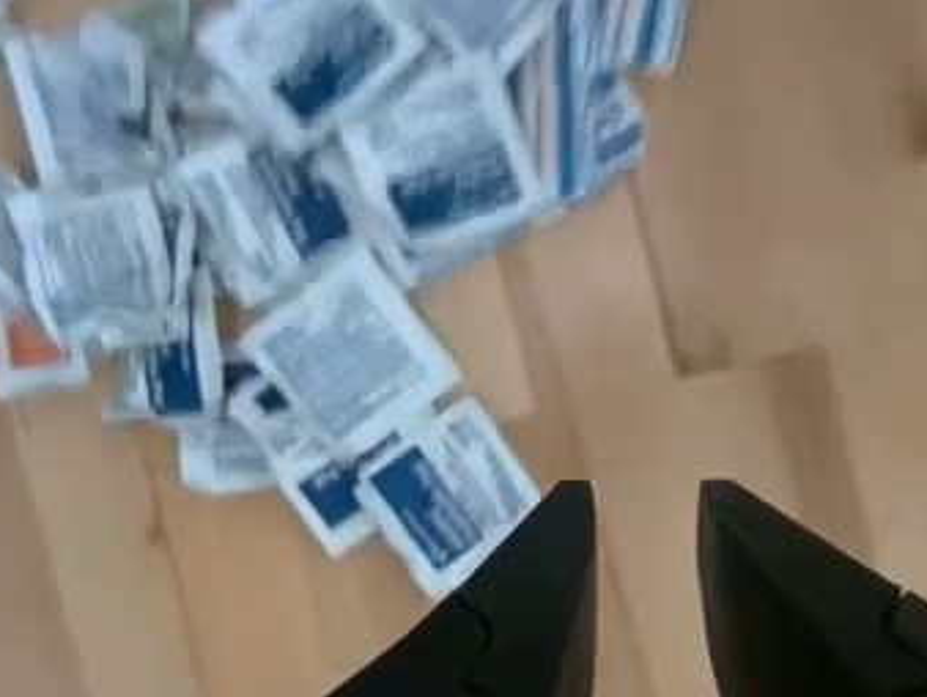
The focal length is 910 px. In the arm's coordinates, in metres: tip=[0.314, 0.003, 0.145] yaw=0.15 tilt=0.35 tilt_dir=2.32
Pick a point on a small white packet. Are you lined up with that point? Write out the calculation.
Small white packet: at (448, 489)
Where the gripper would land: (729, 410)
Gap right in the picture ≈ -0.085 m
Gap up in the picture ≈ -0.027 m
Picture right, in the arm's axes = (cos(yaw), sin(yaw)) = (cos(0.15), sin(0.15)) = (0.989, 0.149)
Picture up, in the arm's axes = (-sin(yaw), cos(yaw)) = (-0.149, 0.989)
Move = gap right × picture right + gap up × picture up = -0.085 × (0.989, 0.149) + (-0.027) × (-0.149, 0.989) = (-0.080, -0.039) m
Goal = tip + move = (0.314, 0.003) + (-0.080, -0.039) = (0.234, -0.036) m
Distance to move = √((-0.080)² + (-0.039)²) = 0.089 m
Lined up (within 0.02 m)? 0.089 ≥ 0.02, so no
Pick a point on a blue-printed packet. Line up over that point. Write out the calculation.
Blue-printed packet: at (319, 39)
Where the gripper would land: (729, 410)
Gap right in the picture ≈ -0.116 m
Gap up in the picture ≈ 0.104 m
Picture right, in the arm's axes = (cos(yaw), sin(yaw)) = (cos(0.15), sin(0.15)) = (0.989, 0.149)
Picture up, in the arm's axes = (-sin(yaw), cos(yaw)) = (-0.149, 0.989)
Move = gap right × picture right + gap up × picture up = -0.116 × (0.989, 0.149) + 0.104 × (-0.149, 0.989) = (-0.130, 0.086) m
Goal = tip + move = (0.314, 0.003) + (-0.130, 0.086) = (0.184, 0.089) m
Distance to move = √((-0.130)² + 0.086²) = 0.156 m
Lined up to begin with (within 0.02 m)? 0.156 ≥ 0.02, so no
